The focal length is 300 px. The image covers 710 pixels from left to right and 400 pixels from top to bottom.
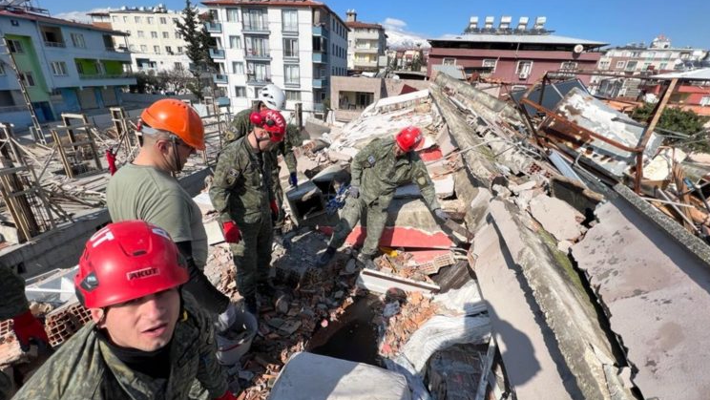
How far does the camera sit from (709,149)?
1408 cm

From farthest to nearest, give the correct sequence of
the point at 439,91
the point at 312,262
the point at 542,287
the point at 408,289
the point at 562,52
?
the point at 562,52 > the point at 439,91 > the point at 312,262 > the point at 408,289 > the point at 542,287

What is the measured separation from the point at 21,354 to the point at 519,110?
7.03 meters

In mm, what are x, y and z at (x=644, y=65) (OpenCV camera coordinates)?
(52685, -24444, 55228)

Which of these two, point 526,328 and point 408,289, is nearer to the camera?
point 526,328

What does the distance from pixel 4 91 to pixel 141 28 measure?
3003cm

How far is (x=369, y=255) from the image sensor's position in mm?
4491

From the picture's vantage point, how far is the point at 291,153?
5187 mm

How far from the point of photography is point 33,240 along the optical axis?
6.76 metres

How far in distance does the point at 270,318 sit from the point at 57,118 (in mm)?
31520

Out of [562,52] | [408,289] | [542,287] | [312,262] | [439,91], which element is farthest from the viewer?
[562,52]

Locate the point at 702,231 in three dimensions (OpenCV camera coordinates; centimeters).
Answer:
(332, 30, 288)

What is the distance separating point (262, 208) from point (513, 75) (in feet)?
106

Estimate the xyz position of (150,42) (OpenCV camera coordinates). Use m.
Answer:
(-29.75, -22.84, 44.54)

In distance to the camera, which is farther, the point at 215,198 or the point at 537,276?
the point at 215,198

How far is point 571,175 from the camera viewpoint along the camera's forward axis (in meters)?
3.54

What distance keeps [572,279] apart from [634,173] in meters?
2.79

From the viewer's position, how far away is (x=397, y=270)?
443 cm

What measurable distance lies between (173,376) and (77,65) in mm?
35536

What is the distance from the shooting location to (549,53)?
2757cm

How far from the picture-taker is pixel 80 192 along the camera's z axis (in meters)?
9.14

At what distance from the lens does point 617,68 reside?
180 feet
